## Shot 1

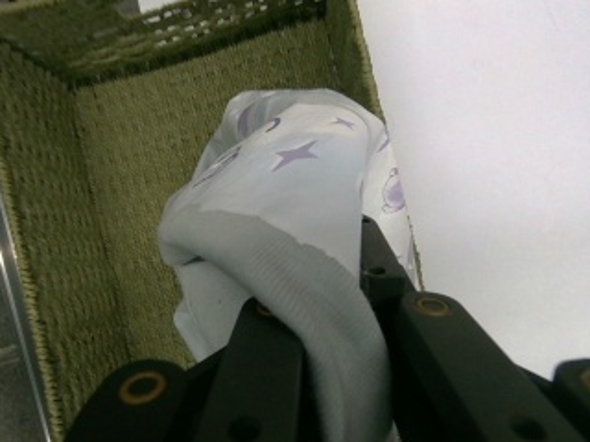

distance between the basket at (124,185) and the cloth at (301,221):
32.2 cm.
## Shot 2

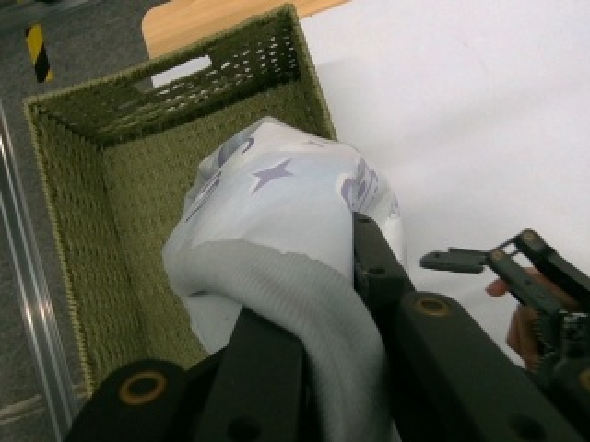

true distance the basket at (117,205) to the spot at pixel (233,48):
21.9 cm.
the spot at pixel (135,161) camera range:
45.5 cm.
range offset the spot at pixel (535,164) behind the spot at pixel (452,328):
36.0 cm.
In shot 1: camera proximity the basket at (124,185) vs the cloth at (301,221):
The cloth.
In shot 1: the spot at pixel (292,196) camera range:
9.7 cm.
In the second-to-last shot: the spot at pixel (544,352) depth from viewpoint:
36.0 cm.
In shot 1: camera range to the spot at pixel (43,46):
30.8 cm.
